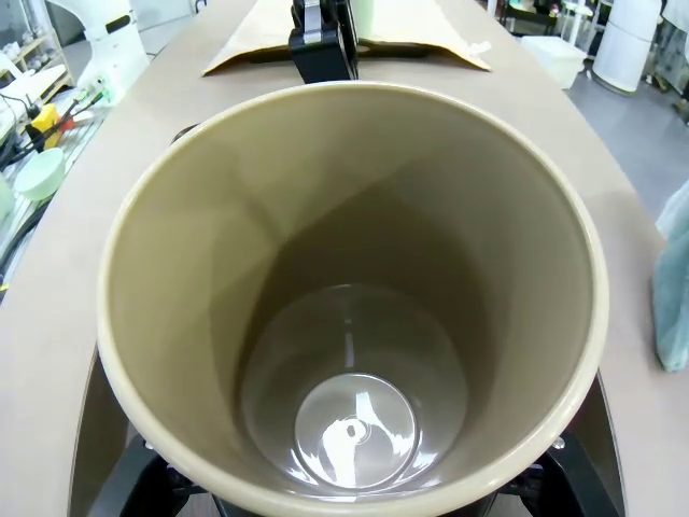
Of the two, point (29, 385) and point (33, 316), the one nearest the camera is point (29, 385).
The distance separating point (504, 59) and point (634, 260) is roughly 34.8 centimetres.
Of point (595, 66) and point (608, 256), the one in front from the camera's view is point (608, 256).
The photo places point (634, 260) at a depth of 25.3 centimetres.
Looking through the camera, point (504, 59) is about 45.7 centimetres away.
